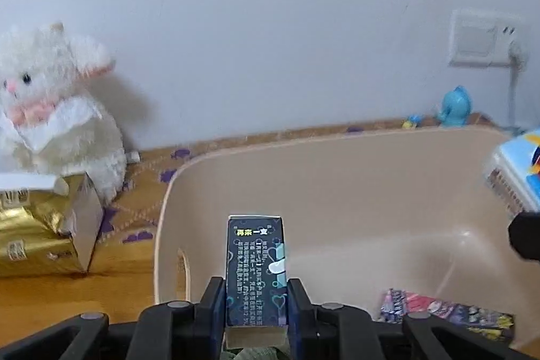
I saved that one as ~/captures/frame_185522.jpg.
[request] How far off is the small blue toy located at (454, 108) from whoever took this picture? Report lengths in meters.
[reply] 0.534 m
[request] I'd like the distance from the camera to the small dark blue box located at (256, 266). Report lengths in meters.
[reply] 0.145 m
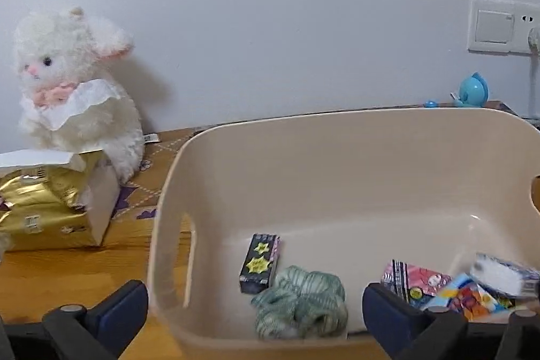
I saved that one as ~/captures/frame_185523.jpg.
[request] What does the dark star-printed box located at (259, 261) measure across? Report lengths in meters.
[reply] 0.027 m
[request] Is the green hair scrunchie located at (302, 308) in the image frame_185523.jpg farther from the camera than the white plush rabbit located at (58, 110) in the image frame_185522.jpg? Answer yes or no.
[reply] No
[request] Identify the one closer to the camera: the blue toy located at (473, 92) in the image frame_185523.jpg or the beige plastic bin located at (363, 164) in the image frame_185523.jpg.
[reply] The beige plastic bin
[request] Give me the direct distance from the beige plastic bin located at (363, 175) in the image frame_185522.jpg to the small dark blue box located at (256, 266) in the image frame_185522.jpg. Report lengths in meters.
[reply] 0.212 m
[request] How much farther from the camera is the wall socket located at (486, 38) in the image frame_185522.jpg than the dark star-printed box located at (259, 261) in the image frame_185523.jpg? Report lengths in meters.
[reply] 0.228 m
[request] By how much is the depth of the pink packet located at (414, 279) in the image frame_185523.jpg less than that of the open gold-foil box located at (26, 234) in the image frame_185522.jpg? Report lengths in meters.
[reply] 0.056 m
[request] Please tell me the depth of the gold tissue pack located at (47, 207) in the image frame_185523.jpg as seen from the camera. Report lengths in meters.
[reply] 0.371 m
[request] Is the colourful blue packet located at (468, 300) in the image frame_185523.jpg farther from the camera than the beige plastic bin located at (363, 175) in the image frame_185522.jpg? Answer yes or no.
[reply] No
